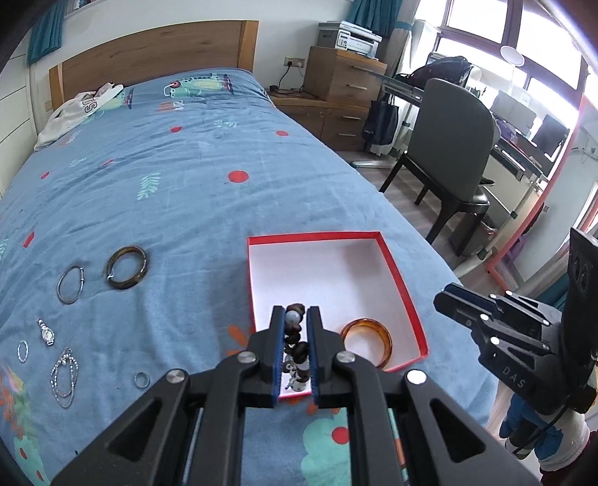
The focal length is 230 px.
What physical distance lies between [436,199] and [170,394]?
1969 mm

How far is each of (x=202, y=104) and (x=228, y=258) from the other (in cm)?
89.9

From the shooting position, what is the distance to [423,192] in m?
1.378

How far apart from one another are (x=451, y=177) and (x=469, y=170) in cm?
9.5

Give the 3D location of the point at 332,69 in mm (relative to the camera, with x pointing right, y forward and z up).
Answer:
(231, 1263, 1201)

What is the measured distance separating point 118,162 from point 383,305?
69.8 cm

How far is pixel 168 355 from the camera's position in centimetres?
21.3

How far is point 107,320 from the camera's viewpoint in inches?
8.55

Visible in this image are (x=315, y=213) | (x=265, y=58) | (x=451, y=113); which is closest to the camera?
(x=315, y=213)

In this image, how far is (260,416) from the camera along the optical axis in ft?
0.646

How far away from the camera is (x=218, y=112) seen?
774 mm

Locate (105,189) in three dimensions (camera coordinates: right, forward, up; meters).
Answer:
(-0.440, 0.380, 0.127)

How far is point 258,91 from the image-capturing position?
1090 millimetres

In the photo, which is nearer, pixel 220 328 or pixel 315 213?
pixel 220 328

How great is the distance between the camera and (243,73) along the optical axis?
1.107 m

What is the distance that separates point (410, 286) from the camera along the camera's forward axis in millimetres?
341

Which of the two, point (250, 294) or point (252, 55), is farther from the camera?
point (252, 55)

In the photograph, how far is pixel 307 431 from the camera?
0.627 ft

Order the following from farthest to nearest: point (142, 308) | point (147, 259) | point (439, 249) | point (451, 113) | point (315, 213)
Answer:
point (439, 249) > point (451, 113) > point (315, 213) > point (147, 259) > point (142, 308)

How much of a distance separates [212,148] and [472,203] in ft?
3.438

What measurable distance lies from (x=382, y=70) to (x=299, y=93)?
69.5 centimetres

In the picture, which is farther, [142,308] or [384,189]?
[384,189]

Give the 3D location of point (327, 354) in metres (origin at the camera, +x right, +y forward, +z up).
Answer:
(0.010, 0.076, -0.040)
